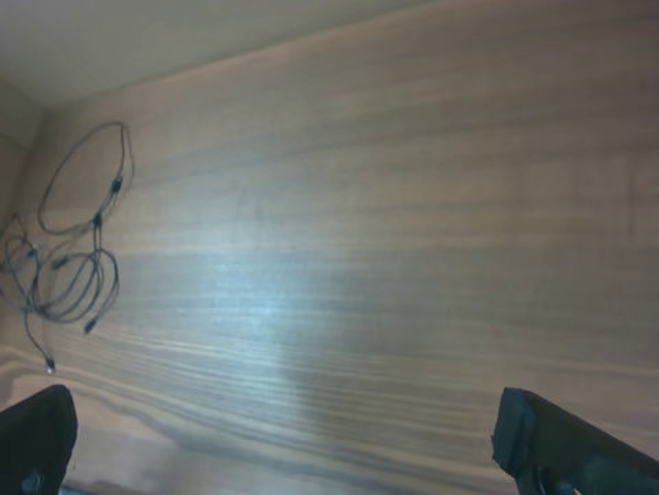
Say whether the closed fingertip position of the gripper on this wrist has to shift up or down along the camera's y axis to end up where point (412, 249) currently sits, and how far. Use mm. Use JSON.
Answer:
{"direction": "up", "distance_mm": 32}

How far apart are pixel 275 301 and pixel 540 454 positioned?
51.3cm

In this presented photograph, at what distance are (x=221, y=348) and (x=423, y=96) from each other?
0.434 metres

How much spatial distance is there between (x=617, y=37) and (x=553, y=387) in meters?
0.404

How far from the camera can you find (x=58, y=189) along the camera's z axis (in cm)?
87.3

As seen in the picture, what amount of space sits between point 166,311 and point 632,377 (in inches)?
22.20

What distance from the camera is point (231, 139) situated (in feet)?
2.377

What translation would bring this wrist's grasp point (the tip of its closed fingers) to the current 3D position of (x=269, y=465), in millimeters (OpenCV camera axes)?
(-62, 219, 419)

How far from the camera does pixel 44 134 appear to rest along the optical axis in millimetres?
971

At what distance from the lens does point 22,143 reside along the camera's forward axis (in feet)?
3.138

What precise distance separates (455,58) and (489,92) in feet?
0.257

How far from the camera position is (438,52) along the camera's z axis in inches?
24.64

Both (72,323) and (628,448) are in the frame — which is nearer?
(628,448)

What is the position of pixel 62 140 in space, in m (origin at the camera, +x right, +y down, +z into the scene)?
(-0.589, -0.235, 0.930)

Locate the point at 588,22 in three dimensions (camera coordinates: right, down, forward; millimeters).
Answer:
(310, -270, 558)

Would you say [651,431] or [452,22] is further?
[452,22]

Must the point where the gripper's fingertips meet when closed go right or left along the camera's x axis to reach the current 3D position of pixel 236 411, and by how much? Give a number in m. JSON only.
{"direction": "left", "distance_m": 0.109}

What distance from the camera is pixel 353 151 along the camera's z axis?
24.51 inches

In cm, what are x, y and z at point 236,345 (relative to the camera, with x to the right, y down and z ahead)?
(-12.4, 13.0, 58.4)

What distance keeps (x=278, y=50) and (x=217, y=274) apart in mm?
402

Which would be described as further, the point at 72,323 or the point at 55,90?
the point at 55,90

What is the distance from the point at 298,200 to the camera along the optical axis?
628mm

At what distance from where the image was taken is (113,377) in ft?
2.115

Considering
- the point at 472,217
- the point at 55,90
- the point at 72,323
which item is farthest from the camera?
the point at 55,90

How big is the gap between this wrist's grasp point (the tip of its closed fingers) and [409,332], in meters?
0.429

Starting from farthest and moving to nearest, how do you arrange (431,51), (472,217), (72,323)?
(72,323) > (431,51) > (472,217)

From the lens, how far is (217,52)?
808 mm
